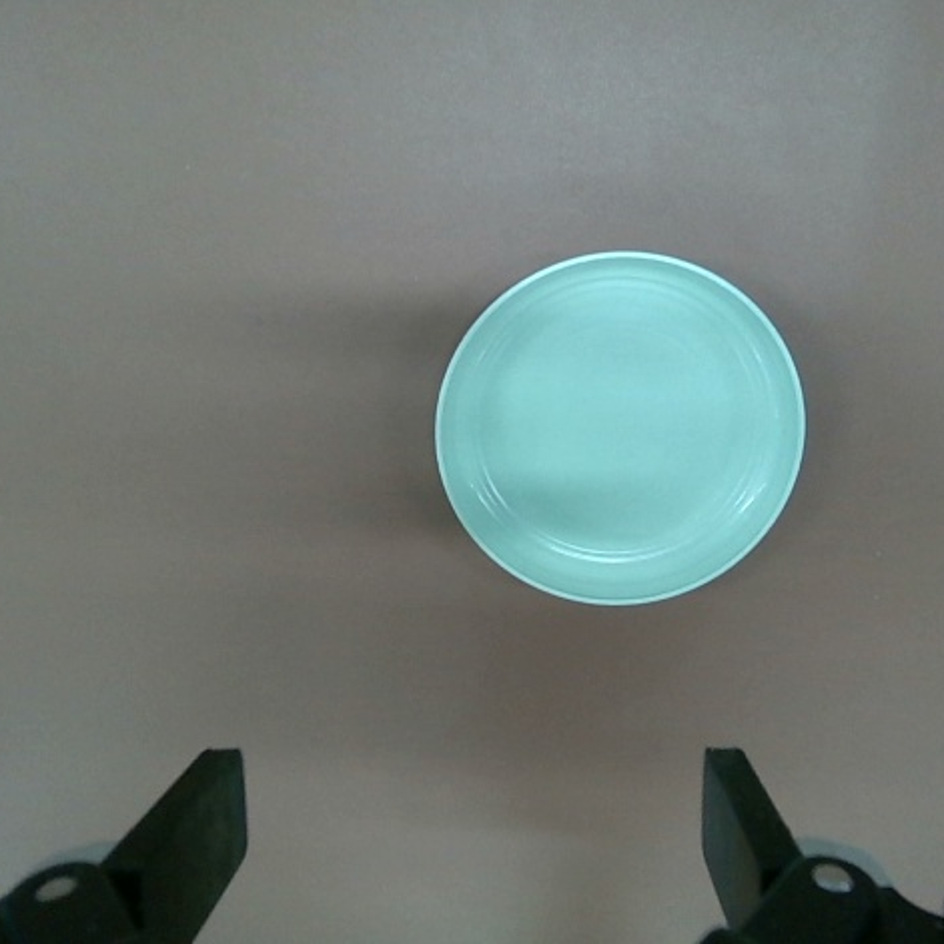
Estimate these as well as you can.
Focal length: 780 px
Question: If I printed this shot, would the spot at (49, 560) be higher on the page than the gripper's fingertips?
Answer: yes

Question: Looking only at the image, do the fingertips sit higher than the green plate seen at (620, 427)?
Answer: no

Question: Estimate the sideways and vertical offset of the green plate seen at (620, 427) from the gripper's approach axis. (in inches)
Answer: right by 2.5 in; up by 2.5 in

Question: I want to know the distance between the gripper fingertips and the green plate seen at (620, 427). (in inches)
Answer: around 11.6 in

